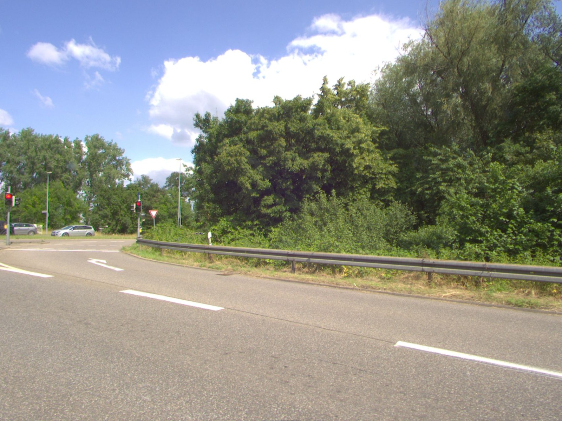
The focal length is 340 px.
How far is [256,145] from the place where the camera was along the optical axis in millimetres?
23615

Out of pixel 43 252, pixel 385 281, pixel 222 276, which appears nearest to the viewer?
pixel 385 281

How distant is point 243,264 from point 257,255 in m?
1.57

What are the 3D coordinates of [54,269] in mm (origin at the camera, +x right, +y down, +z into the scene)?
(-6869, 1728, 10550)

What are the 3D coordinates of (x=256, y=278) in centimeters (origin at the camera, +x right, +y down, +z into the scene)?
(-73, 196, 1031)

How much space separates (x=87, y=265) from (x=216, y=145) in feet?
59.7

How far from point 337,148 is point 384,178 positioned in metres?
3.89

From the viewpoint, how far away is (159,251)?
60.1ft

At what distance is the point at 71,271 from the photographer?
10.3 m

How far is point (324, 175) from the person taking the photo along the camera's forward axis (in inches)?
978

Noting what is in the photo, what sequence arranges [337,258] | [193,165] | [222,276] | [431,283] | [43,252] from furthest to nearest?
[193,165], [43,252], [222,276], [337,258], [431,283]

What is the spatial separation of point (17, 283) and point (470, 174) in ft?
61.5

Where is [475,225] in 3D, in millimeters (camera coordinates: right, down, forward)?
(6166, 460, 10868)

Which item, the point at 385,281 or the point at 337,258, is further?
the point at 337,258

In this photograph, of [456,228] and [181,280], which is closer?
[181,280]

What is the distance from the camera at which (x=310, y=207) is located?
18531 mm

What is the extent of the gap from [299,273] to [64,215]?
84079 mm

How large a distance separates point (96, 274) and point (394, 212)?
15146mm

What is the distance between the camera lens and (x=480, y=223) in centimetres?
1099

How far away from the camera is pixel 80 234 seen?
1572 inches

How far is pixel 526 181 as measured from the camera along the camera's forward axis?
11547 mm

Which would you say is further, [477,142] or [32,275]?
[477,142]

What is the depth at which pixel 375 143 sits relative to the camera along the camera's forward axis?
26.6 m
